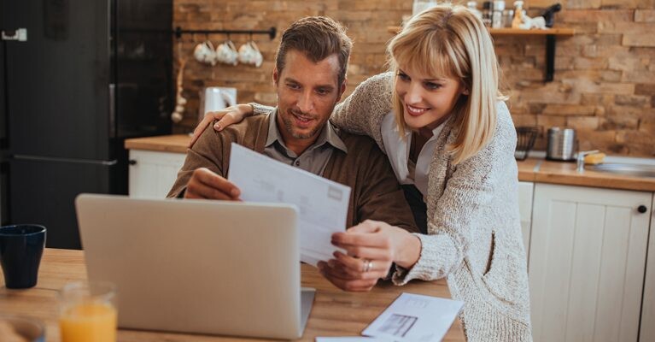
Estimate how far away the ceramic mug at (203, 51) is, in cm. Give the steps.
Edge pixels: (206, 40), (206, 63)
Real span ≈ 13.0 cm
Apparent span = 63 - 40 = 23 px
Focal length ≈ 650 px
Distance from the camera = focal length * real span / apparent span = 650 * 13.0 / 23 = 367.4 cm
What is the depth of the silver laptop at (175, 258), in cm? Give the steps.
Edge pixels: (85, 261), (300, 273)
Real span ≈ 33.7 cm
Apparent span = sqrt((300 - 85)^2 + (273 - 261)^2) = 215 px
Distance from the camera = focal length * real span / apparent span = 650 * 33.7 / 215 = 101.9 cm
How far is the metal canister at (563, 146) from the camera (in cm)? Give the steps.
Edge pixels: (561, 127), (561, 161)
Real span ≈ 15.7 cm
Apparent span = 161 - 127 = 34 px
Distance from the camera = focal length * real span / apparent span = 650 * 15.7 / 34 = 300.1 cm
